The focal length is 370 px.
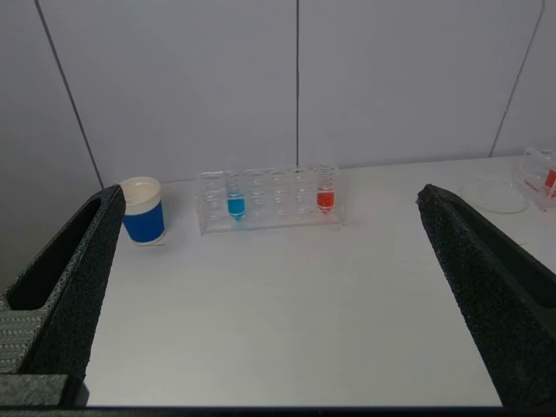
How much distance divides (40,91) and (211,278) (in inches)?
17.73

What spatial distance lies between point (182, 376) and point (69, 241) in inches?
15.06

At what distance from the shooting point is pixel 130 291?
52.0 cm

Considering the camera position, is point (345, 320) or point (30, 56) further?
point (30, 56)

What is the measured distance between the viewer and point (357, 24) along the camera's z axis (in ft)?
1.94

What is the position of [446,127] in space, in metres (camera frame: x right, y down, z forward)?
(0.316, -0.154, 0.732)

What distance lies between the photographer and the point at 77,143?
690 mm

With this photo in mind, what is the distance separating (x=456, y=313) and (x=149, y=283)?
41.0 centimetres

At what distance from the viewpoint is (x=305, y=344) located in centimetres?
44.9

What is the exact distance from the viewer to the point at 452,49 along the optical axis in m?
0.64

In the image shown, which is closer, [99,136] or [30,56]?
[30,56]

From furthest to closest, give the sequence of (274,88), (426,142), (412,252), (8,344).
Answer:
(426,142) > (274,88) > (412,252) > (8,344)

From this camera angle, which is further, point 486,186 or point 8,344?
point 486,186

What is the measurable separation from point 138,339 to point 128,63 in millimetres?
434

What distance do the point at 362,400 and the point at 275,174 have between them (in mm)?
427

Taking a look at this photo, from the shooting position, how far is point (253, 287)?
520 mm

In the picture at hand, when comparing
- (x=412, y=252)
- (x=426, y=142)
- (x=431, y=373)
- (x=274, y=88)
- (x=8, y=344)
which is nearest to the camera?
(x=8, y=344)

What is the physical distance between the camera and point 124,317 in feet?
1.59

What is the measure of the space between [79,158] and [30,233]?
0.946 feet

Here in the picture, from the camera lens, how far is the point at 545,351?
0.234ft

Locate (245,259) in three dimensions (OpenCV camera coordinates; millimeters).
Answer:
(-50, 76, 564)

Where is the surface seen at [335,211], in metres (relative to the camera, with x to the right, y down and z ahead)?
(0.093, 0.004, 0.625)

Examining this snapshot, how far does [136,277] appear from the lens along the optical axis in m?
0.54
